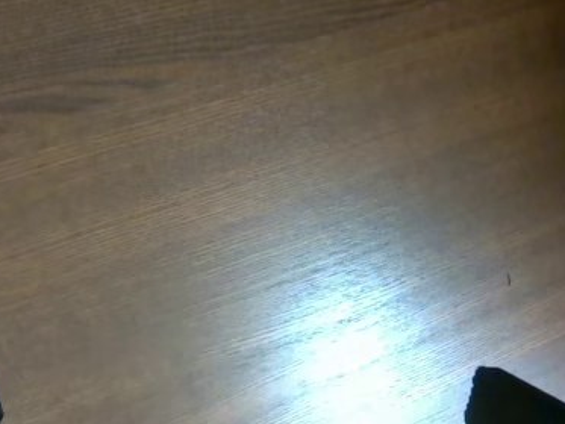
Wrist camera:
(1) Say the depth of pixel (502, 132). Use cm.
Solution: Approx. 39.8cm.
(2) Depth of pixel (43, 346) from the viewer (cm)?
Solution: Approx. 30.1cm.
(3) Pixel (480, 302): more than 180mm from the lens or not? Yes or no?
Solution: Yes.
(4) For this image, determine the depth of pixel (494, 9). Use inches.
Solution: Approx. 15.0in.
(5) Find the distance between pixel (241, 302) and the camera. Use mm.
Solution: Approx. 343mm.
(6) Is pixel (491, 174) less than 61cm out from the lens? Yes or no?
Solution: Yes.
